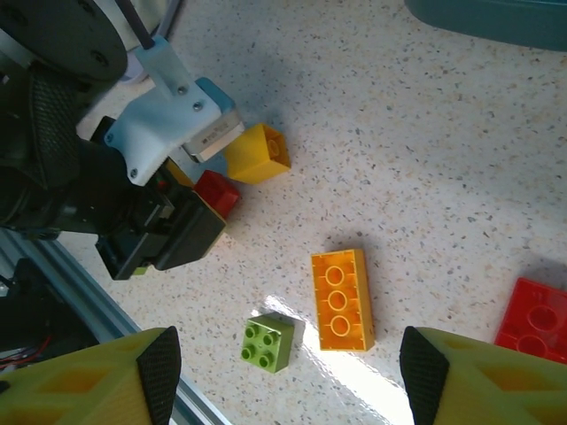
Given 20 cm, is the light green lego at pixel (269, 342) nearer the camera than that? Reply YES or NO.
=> NO
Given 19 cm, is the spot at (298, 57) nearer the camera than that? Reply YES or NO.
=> NO
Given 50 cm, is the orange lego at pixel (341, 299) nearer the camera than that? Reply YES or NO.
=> YES
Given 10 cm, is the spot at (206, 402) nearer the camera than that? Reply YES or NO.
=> NO
